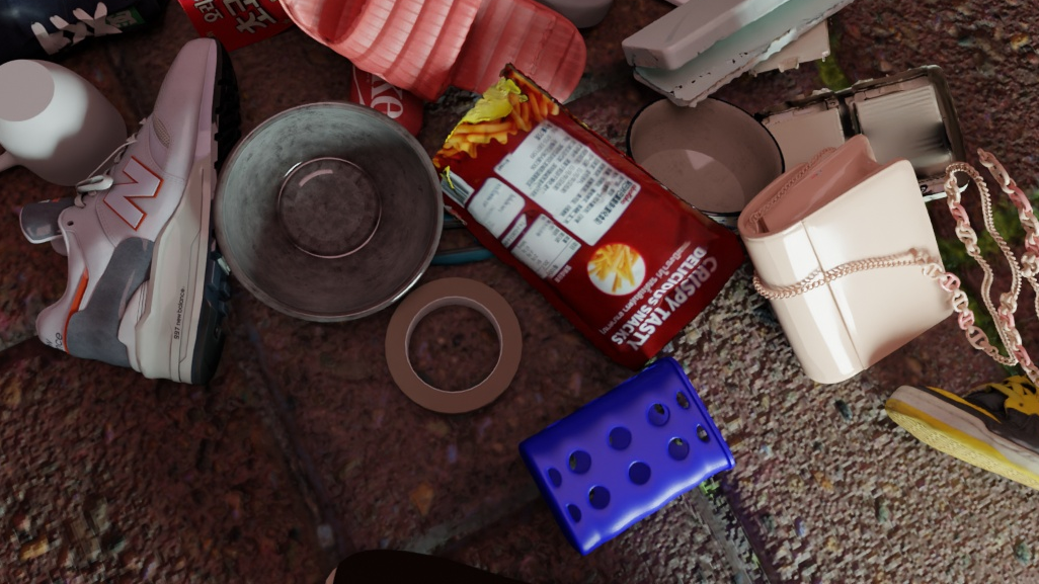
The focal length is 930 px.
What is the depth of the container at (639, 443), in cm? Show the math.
Edges: (545, 501), (705, 406)
Actual size parallel to the image plane: about 12.4 cm
Size in the image = sqrt((705 - 545)^2 + (501 - 406)^2) = 186 px
Depth = focal length * actual size / size in the image = 930 * 12.4 / 186 = 62.0 cm
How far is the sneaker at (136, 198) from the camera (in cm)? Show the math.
Edges: (195, 39), (173, 380)
Actual size parallel to the image plane: about 22.9 cm
Size in the image = sqrt((195 - 173)^2 + (380 - 39)^2) = 342 px
Depth = focal length * actual size / size in the image = 930 * 22.9 / 342 = 62.3 cm
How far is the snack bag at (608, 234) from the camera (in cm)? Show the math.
Edges: (456, 124), (697, 315)
Actual size parallel to the image plane: about 20.9 cm
Size in the image = sqrt((697 - 456)^2 + (315 - 124)^2) = 308 px
Depth = focal length * actual size / size in the image = 930 * 20.9 / 308 = 63.1 cm
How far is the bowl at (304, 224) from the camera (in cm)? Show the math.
Edges: (214, 212), (443, 212)
Actual size parallel to the image plane: about 15.6 cm
Size in the image = 443 - 214 = 229 px
Depth = focal length * actual size / size in the image = 930 * 15.6 / 229 = 63.4 cm
